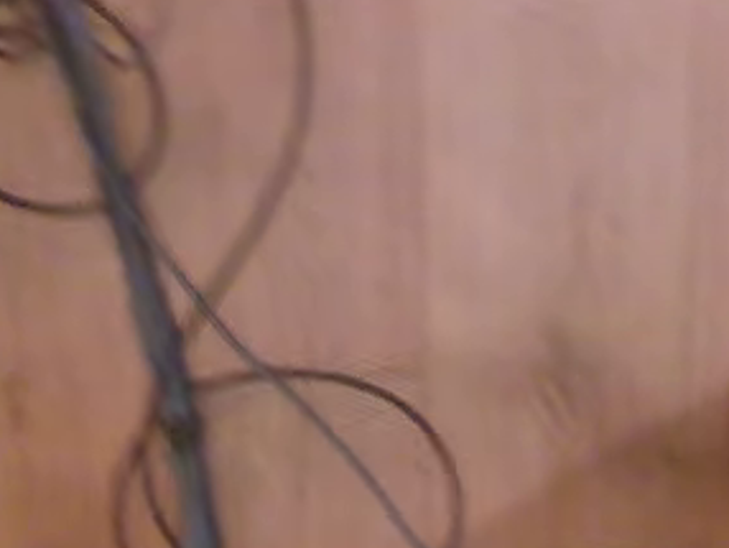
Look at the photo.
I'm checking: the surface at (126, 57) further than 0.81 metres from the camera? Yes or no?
No

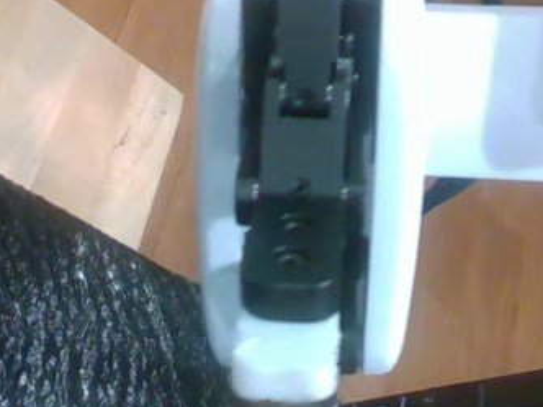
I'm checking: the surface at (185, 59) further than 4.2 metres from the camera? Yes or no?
No

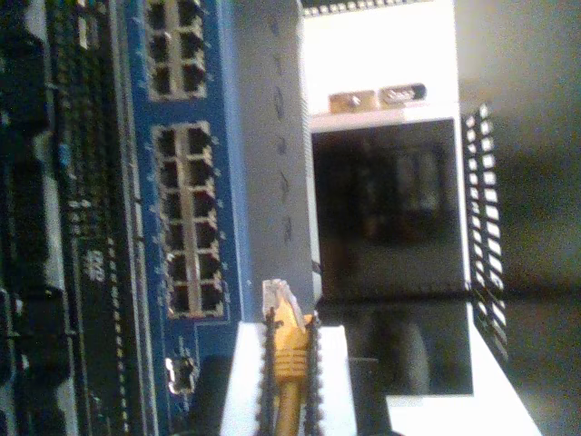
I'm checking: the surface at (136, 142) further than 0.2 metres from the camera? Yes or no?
Yes

